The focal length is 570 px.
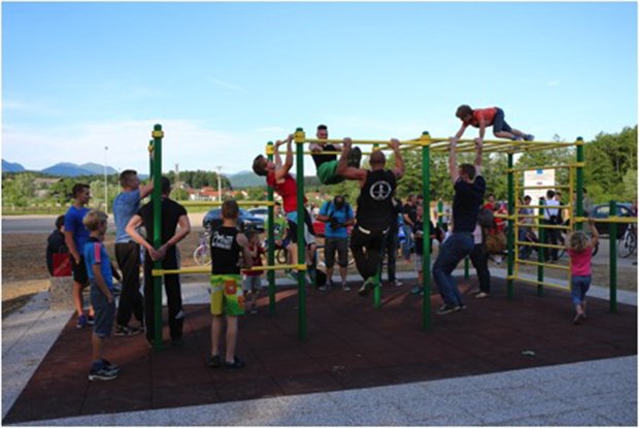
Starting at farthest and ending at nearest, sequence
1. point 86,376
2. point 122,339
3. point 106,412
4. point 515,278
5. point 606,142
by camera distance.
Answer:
point 606,142 → point 515,278 → point 122,339 → point 86,376 → point 106,412

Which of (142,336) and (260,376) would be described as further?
(142,336)

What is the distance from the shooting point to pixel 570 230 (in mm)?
7688

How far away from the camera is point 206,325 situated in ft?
22.4

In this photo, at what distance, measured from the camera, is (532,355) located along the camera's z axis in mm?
5469

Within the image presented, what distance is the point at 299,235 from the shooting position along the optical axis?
6266mm

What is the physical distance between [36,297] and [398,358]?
633 centimetres

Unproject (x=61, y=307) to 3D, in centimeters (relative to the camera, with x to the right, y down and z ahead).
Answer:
(-350, 127, 777)

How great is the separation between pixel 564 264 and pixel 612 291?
6.90 m

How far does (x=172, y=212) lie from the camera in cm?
585

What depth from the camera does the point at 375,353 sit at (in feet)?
18.4

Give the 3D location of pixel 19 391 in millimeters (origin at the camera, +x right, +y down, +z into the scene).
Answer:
(-2326, 1373, 4438)

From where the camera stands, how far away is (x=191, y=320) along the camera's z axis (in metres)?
7.15

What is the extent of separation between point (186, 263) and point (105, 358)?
10046 millimetres

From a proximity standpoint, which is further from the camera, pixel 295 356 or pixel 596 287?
pixel 596 287

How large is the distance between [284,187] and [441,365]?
3.34 m

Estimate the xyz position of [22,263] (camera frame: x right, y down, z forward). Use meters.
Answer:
(-7.91, 1.32, 15.24)

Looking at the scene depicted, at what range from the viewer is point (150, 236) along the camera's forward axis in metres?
5.84

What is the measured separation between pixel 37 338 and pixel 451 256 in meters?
4.75

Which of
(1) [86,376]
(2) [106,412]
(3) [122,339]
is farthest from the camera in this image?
(3) [122,339]

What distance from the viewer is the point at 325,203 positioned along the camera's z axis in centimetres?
977

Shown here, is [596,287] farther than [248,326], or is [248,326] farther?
[596,287]

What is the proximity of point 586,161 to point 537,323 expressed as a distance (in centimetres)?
5230
